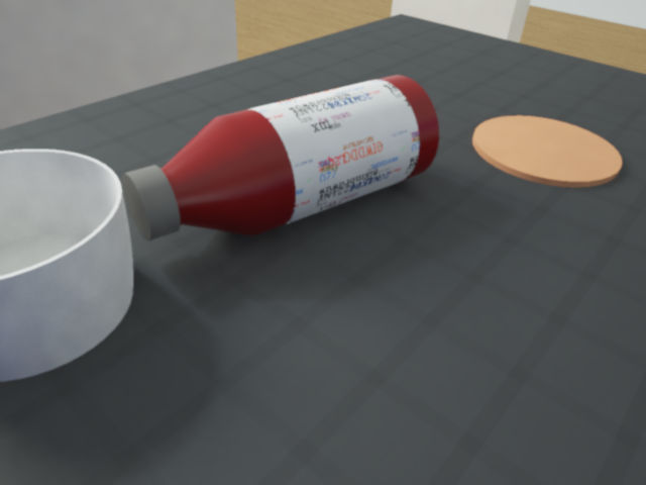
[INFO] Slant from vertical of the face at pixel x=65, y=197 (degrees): 4
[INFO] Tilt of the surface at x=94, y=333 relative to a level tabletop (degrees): 81
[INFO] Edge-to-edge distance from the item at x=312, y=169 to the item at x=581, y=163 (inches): 2
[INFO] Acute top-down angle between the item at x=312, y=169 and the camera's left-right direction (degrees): 36
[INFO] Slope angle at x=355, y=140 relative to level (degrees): 56
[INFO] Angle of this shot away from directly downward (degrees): 52
